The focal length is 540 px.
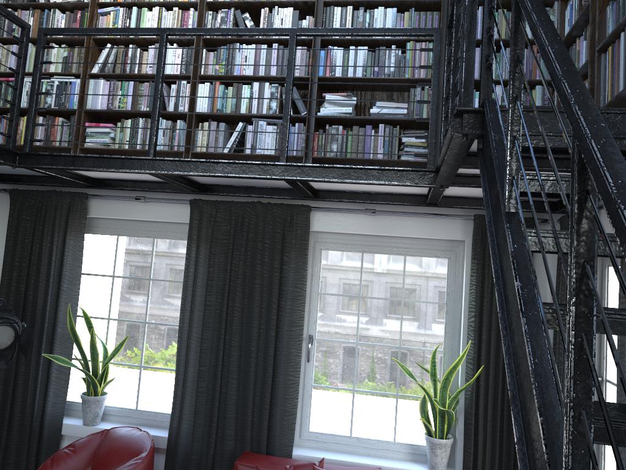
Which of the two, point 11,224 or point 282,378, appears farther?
point 11,224

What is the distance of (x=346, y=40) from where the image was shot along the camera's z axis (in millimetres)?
3902

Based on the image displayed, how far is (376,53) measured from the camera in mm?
3847

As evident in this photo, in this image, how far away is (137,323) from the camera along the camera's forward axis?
4342mm

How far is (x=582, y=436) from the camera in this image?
76 cm

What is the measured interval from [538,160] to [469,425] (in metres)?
2.04

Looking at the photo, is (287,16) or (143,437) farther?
(287,16)

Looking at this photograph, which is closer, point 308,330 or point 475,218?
point 475,218

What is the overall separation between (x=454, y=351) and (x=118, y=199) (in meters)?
2.83

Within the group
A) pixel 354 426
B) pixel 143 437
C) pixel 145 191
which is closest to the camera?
pixel 143 437

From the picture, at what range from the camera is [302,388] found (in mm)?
4062

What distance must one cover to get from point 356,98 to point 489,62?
2.27 m

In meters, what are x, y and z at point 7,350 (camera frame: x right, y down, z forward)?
(-2.00, 0.90, 3.54)

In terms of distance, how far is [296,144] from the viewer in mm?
3871

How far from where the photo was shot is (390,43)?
3.89 m

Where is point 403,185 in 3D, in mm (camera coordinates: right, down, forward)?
(509, -159, 3058)

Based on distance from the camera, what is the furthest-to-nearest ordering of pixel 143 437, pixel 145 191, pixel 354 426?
pixel 145 191 → pixel 354 426 → pixel 143 437

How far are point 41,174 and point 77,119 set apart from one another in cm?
57

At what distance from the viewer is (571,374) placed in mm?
767

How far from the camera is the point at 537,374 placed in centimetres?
96

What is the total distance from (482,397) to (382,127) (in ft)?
6.37

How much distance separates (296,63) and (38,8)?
224cm

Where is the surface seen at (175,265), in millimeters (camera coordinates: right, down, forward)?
(-1101, 422, 4347)
